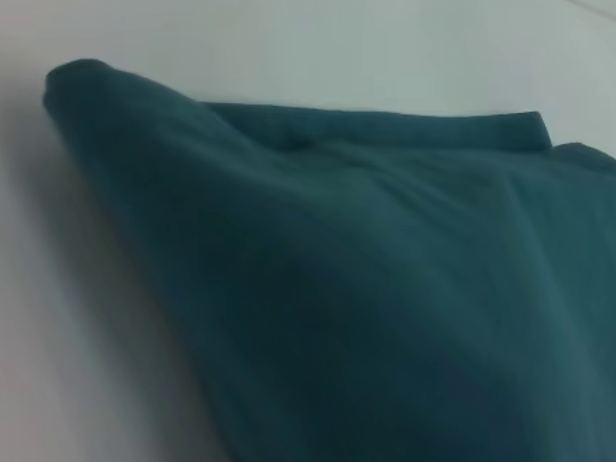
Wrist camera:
Estimate the distance between the camera and the blue shirt at (420, 317).
A) 0.953 meters
B) 0.440 meters
C) 2.060 meters
D) 0.204 meters
Answer: D) 0.204 meters
Q: distance between point (9, 127) and point (125, 112)?
A) 0.017 meters
B) 0.034 meters
Answer: B) 0.034 meters
Let me know whether point (211, 286) is farther from the camera than 0.1 meters.
A) No
B) Yes
Answer: B) Yes
